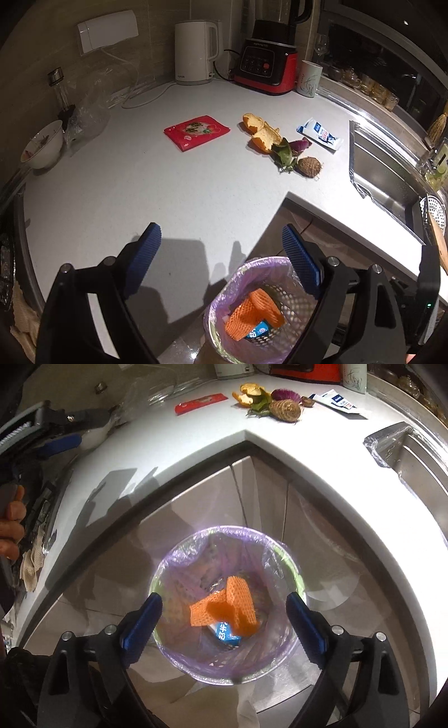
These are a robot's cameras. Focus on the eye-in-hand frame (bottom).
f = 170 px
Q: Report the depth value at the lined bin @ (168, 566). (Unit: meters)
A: about 0.311 meters
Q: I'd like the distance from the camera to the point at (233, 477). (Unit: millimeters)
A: about 259 millimeters
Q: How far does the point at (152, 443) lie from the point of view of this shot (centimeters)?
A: about 23.6 centimeters
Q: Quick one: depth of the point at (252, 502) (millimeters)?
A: about 333 millimeters
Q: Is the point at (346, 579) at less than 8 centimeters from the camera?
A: no
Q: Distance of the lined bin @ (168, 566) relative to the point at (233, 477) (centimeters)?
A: about 19.5 centimeters
